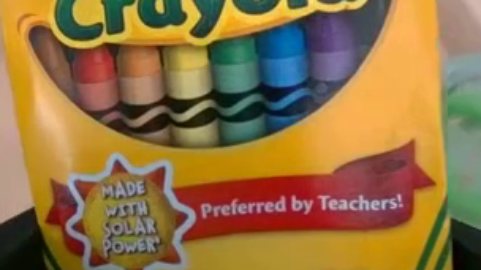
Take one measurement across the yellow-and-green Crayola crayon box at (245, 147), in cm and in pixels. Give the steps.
Actual size ≈ 6.5 cm
Edges: (27, 166), (444, 131)
Size in the image = √((444 − 27)² + (166 − 131)²) = 418 px
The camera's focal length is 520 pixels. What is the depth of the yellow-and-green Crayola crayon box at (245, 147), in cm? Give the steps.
Distance from the camera = focal length × actual size / size in the image = 520 × 6.5 / 418 = 8.1 cm
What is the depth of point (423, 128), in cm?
7.7
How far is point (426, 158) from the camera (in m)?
0.077
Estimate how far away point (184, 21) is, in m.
0.079
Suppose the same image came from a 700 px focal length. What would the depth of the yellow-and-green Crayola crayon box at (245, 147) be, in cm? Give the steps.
Distance from the camera = focal length × actual size / size in the image = 700 × 6.5 / 418 = 10.9 cm
